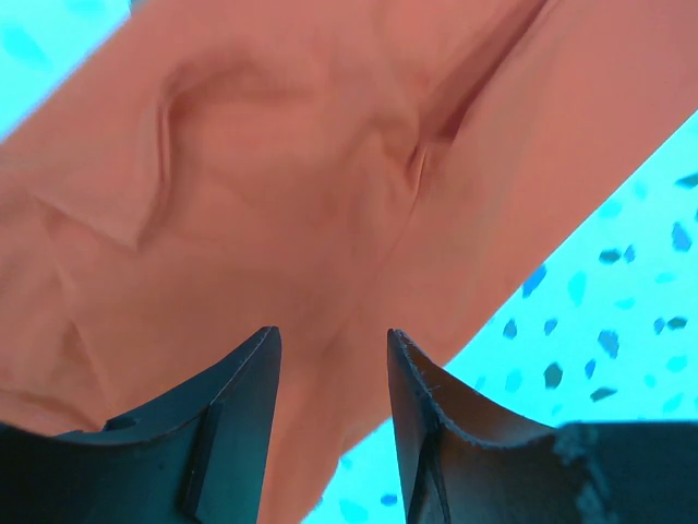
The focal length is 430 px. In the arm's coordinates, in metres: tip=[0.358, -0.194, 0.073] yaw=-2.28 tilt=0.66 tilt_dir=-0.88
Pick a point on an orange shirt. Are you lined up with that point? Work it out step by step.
Orange shirt: at (338, 171)
Going straight down, the gripper lands at: (320, 289)
Offset right in the picture ≈ 0.009 m
Offset up in the picture ≈ 0.057 m
Picture right, in the arm's axes = (cos(yaw), sin(yaw)) = (cos(-2.28), sin(-2.28)) = (-0.651, -0.759)
Picture up, in the arm's axes = (-sin(yaw), cos(yaw)) = (0.759, -0.651)
Move = offset right · picture right + offset up · picture up = 0.009 · (-0.651, -0.759) + 0.057 · (0.759, -0.651) = (0.037, -0.044) m
Target = tip + move = (0.358, -0.194) + (0.037, -0.044) = (0.395, -0.238) m
Distance to move = √(0.037² + (-0.044)²) = 0.057 m
Lined up (within 0.02 m)? 0.057 ≥ 0.02, so no
